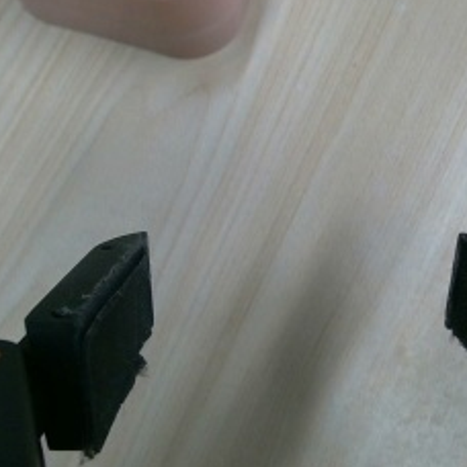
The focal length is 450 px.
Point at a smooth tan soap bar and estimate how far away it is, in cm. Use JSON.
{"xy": [179, 23], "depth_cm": 14.0}
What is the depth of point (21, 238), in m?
0.151
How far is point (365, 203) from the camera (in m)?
0.151
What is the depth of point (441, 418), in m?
0.141
